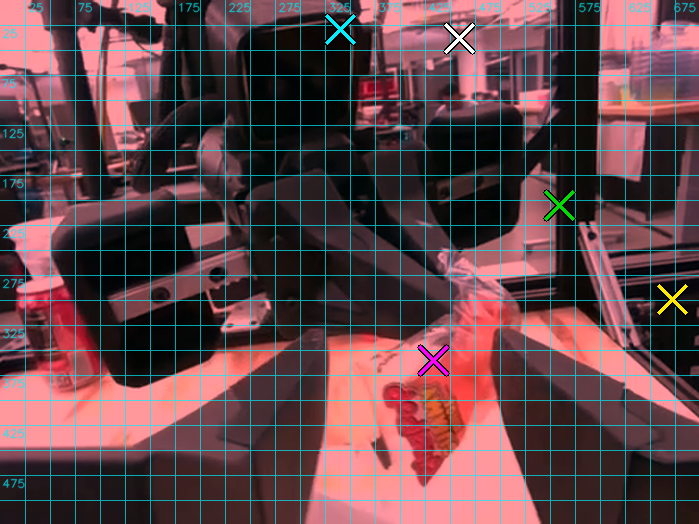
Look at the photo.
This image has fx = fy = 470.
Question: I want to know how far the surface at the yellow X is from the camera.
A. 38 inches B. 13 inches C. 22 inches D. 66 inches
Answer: C

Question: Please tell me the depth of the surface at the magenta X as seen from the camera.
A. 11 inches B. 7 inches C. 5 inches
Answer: C

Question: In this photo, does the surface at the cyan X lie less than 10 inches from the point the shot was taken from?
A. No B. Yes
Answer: B

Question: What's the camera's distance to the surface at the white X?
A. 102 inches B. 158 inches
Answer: B

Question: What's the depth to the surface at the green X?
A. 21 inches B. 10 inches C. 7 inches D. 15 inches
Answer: A

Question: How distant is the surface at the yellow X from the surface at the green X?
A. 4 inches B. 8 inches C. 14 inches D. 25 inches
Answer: B

